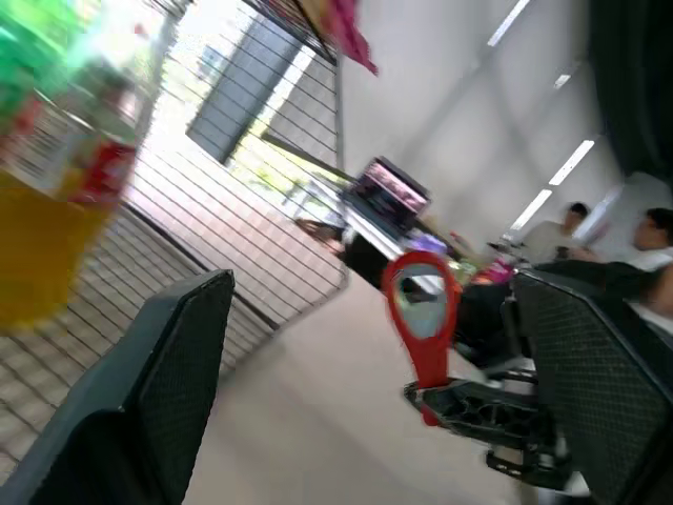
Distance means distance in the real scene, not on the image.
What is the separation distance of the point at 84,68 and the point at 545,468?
287 mm

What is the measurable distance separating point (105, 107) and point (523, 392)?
10.01 inches

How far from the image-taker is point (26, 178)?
169 mm

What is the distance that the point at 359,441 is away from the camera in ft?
0.945

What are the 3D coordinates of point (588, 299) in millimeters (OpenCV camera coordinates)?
(45, 8, 75)

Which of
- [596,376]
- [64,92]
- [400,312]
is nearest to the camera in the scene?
[596,376]

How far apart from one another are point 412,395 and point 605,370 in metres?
0.164

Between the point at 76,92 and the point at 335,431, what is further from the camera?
the point at 335,431

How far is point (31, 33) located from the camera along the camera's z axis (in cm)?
15.1

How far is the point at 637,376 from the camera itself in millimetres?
62

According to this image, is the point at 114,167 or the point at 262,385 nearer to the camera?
the point at 114,167

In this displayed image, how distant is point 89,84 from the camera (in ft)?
0.537

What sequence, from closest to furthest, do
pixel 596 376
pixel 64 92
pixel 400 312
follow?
pixel 596 376
pixel 64 92
pixel 400 312

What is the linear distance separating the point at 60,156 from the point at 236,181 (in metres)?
0.458

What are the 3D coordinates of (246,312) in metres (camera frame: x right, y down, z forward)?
(-0.074, 0.045, 0.333)

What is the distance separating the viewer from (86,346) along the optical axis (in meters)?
0.215

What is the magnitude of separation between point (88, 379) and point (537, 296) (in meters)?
0.087

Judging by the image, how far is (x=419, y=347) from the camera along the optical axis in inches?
8.53

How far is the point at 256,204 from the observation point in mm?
593

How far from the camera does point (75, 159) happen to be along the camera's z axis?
0.566 feet

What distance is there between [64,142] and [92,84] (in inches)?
1.03

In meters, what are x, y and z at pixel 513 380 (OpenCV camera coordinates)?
(0.107, 0.076, 0.254)
